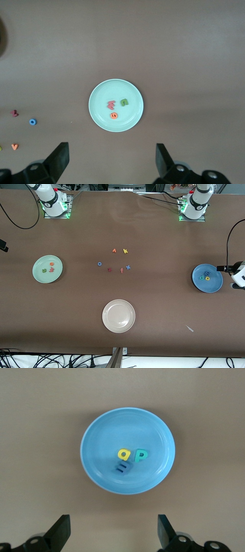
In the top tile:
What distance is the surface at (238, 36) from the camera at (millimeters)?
The z-distance from the camera to the surface at (238, 36) is 498 millimeters.

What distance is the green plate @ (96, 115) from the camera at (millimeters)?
The z-distance from the camera to the green plate @ (96, 115) is 556 millimeters.

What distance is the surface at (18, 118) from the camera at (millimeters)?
The z-distance from the camera to the surface at (18, 118) is 586 millimeters.

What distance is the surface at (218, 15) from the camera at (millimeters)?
The z-distance from the camera to the surface at (218, 15) is 489 millimeters.

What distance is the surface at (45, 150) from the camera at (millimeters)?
The z-distance from the camera to the surface at (45, 150) is 607 millimeters.

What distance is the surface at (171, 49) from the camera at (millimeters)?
The z-distance from the camera to the surface at (171, 49) is 515 millimeters.

